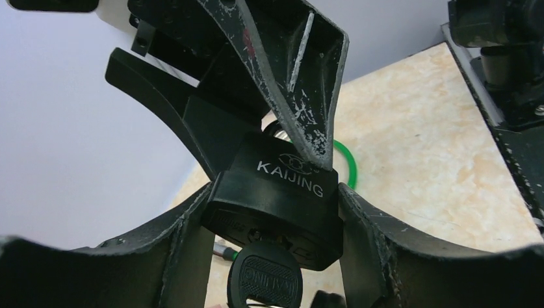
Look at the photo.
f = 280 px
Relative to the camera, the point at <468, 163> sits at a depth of 34.2 cm.
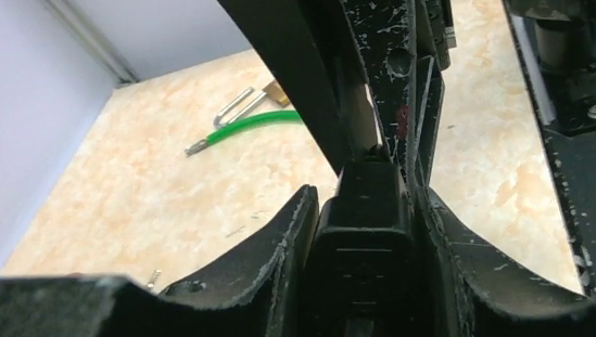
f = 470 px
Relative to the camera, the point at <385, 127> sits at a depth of 14.9 cm.
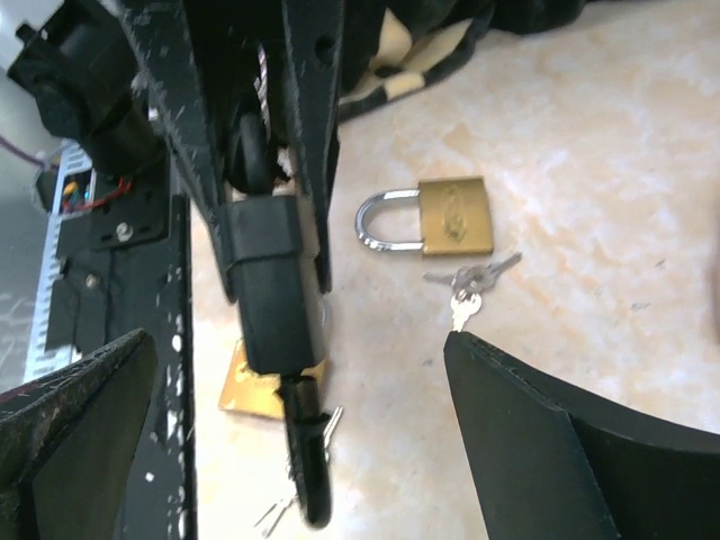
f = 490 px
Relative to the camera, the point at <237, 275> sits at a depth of 12.5 cm.
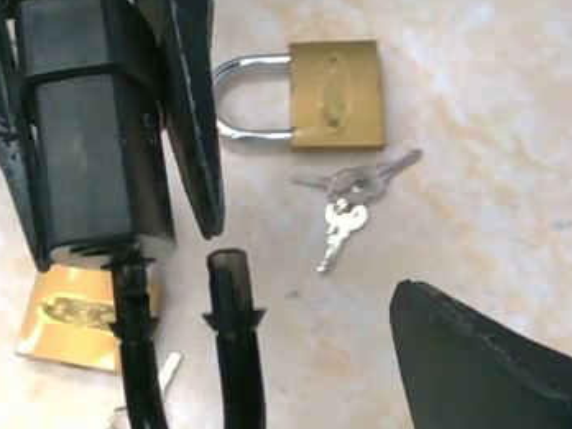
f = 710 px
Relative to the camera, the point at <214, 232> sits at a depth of 16.0 cm.
